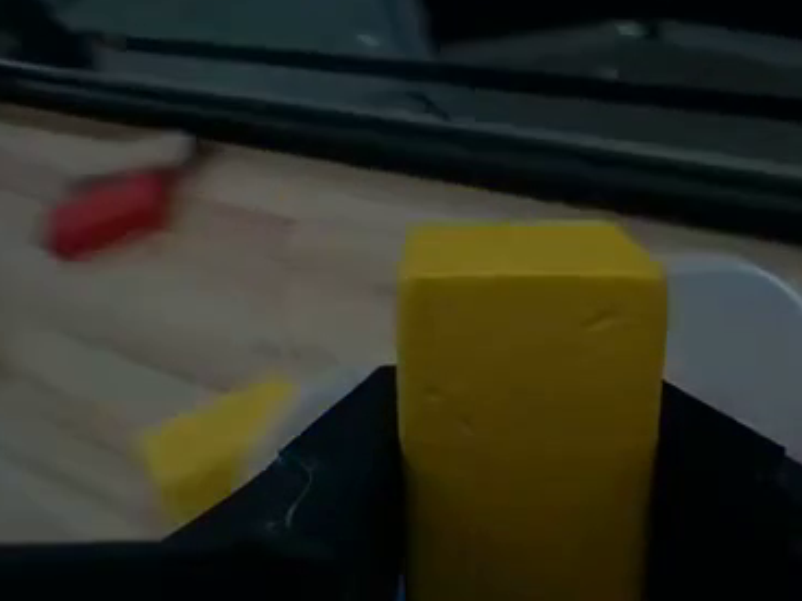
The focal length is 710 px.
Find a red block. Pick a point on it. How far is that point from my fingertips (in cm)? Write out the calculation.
Where the fingertips would meet: at (515, 394), depth ≈ 10.9 cm
Red block: at (114, 212), depth ≈ 35.9 cm
Ahead = object depth - fingertip depth = 35.9 - 10.9 = 25.0 cm
Right of the fingertips ≈ -17.9 cm
Down from the fingertips ≈ -5.0 cm
Straight-line distance = √(ahead² + right² + down²) = √(25.0² + (-17.9)² + (-5.0)²) = 31.2 cm
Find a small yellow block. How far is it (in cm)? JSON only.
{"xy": [205, 447], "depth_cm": 25.5}
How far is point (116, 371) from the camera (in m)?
0.313
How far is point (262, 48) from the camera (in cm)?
214.4
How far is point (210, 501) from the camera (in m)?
0.255
